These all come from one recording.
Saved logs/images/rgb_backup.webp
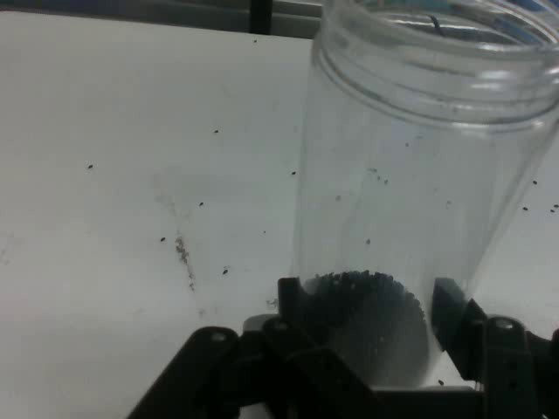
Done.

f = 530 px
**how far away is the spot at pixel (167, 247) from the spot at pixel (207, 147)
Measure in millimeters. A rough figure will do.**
96 mm

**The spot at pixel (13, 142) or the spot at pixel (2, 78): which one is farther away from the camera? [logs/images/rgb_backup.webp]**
the spot at pixel (2, 78)

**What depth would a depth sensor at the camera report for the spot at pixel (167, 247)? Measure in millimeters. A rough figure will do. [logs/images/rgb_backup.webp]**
293 mm

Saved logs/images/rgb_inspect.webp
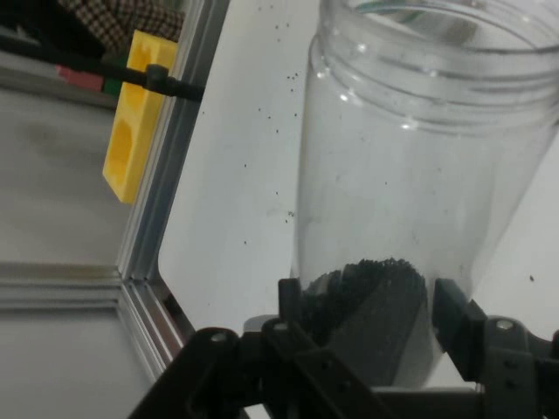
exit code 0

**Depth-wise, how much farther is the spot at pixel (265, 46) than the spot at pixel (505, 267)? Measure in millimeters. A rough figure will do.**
265 mm

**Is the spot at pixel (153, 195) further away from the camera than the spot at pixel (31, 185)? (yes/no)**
no

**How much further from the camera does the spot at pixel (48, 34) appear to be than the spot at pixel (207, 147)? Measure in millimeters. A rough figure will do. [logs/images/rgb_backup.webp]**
92 mm

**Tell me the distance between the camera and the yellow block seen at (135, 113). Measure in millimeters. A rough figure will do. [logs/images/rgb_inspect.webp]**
991 mm

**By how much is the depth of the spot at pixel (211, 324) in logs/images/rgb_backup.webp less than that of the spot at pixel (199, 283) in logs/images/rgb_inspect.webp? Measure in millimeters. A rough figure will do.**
413 mm

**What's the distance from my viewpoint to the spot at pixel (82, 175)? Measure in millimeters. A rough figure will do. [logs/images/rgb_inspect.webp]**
1618 mm

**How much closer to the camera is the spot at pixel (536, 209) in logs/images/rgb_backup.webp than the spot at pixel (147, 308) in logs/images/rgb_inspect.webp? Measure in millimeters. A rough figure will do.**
602 mm

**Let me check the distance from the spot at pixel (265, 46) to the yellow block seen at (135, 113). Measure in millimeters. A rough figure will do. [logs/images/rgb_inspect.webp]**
463 mm

